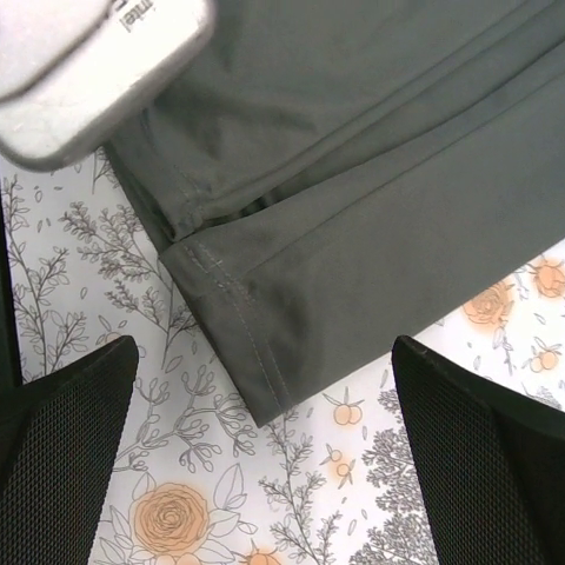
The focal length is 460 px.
the grey cloth at <357, 161> along-axis offset from the gripper tips	0.119 m
L/R of the grey cloth at <357, 161> w.r.t. gripper	right
